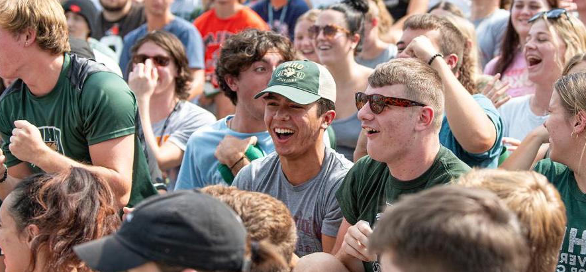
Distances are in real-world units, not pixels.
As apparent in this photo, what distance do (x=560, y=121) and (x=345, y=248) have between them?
3.33 feet

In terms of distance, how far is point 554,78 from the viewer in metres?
5.24

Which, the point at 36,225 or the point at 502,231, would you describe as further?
the point at 36,225

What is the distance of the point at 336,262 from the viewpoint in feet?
12.4

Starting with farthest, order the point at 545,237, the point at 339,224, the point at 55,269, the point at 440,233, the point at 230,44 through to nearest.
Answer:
1. the point at 230,44
2. the point at 339,224
3. the point at 55,269
4. the point at 545,237
5. the point at 440,233

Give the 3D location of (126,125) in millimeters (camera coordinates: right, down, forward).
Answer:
(-788, -51, 4331)

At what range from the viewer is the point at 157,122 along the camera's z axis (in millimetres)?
6122

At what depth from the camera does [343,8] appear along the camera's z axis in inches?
239

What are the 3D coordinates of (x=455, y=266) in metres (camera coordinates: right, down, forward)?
(0.36, 0.29, 1.99)

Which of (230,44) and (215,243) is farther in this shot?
(230,44)

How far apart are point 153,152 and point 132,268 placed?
3172mm

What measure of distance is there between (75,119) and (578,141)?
2317mm

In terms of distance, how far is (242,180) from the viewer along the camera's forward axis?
453cm

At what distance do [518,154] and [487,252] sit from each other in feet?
7.71

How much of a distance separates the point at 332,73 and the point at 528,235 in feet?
12.1

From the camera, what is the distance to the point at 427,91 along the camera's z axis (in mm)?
3757

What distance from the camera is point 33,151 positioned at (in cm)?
409

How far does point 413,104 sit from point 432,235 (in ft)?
5.85

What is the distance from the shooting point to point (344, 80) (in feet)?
19.0

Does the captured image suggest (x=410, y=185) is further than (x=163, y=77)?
No

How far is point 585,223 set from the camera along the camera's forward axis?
3504 millimetres

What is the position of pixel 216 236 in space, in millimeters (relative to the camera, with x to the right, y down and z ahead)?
(-199, 261, 2361)

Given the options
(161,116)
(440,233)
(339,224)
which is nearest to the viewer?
(440,233)
